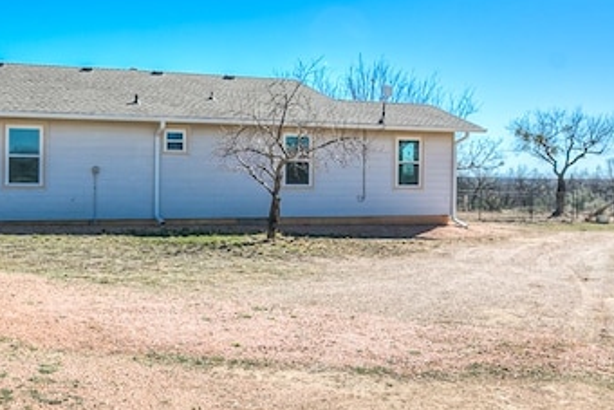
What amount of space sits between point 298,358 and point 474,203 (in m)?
23.6

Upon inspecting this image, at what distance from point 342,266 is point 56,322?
18.2 ft

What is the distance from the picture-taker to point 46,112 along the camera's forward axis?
1264 centimetres

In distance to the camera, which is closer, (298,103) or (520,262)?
(520,262)

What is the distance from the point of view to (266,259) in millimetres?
10405

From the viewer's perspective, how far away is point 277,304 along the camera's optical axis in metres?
6.95

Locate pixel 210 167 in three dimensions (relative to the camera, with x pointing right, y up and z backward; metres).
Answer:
(-2.37, 0.92, -14.78)

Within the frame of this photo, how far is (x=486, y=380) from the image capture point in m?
4.69

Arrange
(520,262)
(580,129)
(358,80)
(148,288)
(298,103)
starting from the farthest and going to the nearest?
(358,80), (580,129), (298,103), (520,262), (148,288)

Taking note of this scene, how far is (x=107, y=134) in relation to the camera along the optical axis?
13.6 m

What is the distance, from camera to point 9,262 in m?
8.58

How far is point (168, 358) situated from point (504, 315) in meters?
3.93

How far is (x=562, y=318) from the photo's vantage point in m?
7.02

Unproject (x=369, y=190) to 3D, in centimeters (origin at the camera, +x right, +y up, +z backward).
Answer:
(154, 38, -1646)

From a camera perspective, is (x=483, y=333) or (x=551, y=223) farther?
(x=551, y=223)

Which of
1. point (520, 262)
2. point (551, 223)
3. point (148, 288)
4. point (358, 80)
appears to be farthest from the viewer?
point (358, 80)

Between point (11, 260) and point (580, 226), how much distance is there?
17.7m

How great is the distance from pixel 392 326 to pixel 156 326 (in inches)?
90.2

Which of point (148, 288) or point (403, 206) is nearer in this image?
point (148, 288)

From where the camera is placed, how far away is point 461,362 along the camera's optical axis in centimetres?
511

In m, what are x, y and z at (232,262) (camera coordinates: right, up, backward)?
(-1.22, -0.93, -9.82)

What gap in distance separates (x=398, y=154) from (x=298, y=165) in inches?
110

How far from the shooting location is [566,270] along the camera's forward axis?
10.9 meters
